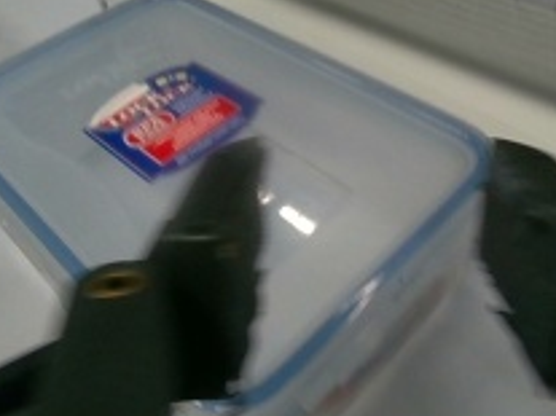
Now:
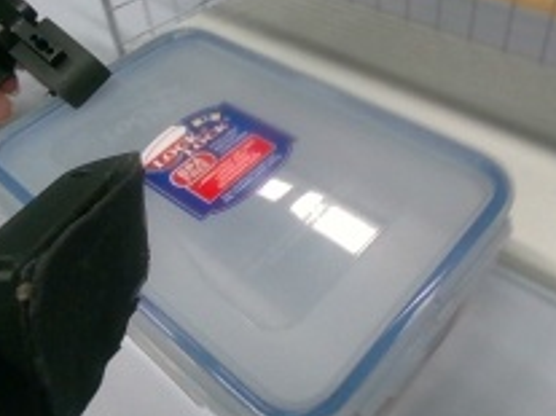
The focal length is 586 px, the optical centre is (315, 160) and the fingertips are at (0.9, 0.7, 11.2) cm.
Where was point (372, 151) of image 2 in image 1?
[344, 111]
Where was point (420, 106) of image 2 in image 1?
[419, 60]
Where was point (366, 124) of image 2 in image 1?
[341, 81]
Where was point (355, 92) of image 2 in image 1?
[338, 53]
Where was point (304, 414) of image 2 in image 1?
[235, 399]
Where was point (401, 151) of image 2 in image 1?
[376, 111]
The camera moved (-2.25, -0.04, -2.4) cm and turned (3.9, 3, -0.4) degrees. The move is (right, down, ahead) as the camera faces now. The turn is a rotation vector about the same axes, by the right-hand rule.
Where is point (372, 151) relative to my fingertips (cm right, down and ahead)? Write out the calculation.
Match in image 1: (344, 111)
Lens distortion: small
Corrected for the turn = (344, 111) rotated by (-3.9, -3, 0.4) degrees = (313, 151)
Parallax in x = 313 - 372 = -59 px
Pixels from centre = 313 - 315 = -2 px
Depth = (focal length × move right - pixels from centre × move ahead) / parallax = (586 × (-2.25) - (-2) × (-2.4)) / (-59) = (-1318.5 - 4.8) / (-59) = -1323.3 / (-59) = 22.4 cm
Right of the camera = (x - centre x) × depth / focal length = (372 - 315) × 22.4 / 586 = 2.2 cm
Down from the camera = (y - centre y) × depth / focal length = (151 - 160) × 22.4 / 586 = -0.3 cm
From the fingertips = (right, down, depth) - fingertips = (2.2, -0.3, 22.4) - (0.9, 0.7, 11.2) = (1.3, -1.0, 11.2) cm
Between the fingers? no
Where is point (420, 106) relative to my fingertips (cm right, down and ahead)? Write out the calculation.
Match in image 1: (419, 60)
Lens distortion: small
Corrected for the turn = (419, 60) rotated by (-3.9, -3, 0.4) degrees = (387, 102)
Parallax in x = 387 - 420 = -33 px
Pixels from centre = 387 - 315 = 72 px
Depth = (focal length × move right - pixels from centre × move ahead) / parallax = (586 × (-2.25) - 72 × (-2.4)) / (-33) = (-1318.5 - (-172.8)) / (-33) = -1145.7 / (-33) = 34.7 cm
Right of the camera = (x - centre x) × depth / focal length = (420 - 315) × 34.7 / 586 = 6.2 cm
Down from the camera = (y - centre y) × depth / focal length = (106 - 160) × 34.7 / 586 = -3.2 cm
From the fingertips = (right, down, depth) - fingertips = (6.2, -3.2, 34.7) - (0.9, 0.7, 11.2) = (5.3, -3.9, 23.5) cm
Between the fingers? no
